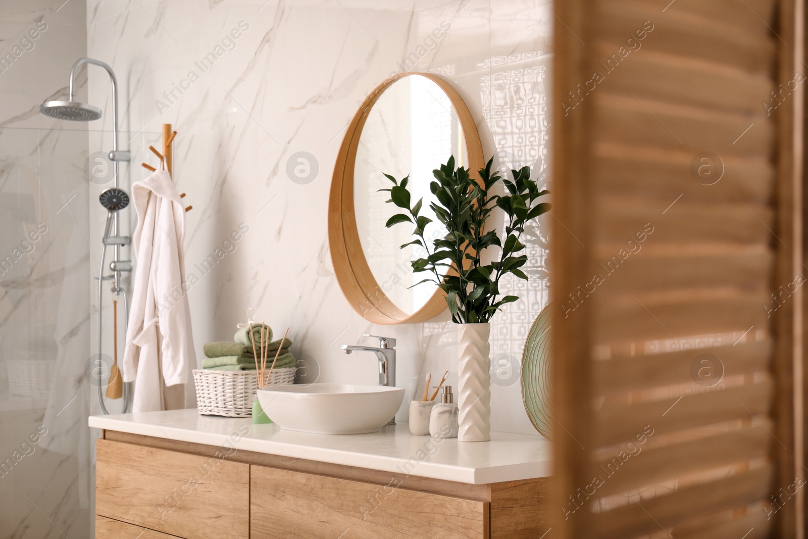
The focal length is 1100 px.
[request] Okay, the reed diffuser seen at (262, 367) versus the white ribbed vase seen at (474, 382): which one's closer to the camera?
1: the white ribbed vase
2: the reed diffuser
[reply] 1
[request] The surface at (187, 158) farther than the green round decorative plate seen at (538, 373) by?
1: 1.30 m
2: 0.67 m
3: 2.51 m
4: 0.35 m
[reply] 1
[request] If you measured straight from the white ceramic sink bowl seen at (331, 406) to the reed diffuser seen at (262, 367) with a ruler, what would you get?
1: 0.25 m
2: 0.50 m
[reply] 2
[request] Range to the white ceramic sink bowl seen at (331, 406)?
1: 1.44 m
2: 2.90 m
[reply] 2
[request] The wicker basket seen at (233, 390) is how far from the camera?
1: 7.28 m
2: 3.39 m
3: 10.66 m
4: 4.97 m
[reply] 2
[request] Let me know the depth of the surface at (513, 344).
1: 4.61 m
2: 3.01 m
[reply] 2
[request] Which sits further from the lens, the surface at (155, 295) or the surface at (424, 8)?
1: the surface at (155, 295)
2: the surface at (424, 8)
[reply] 1
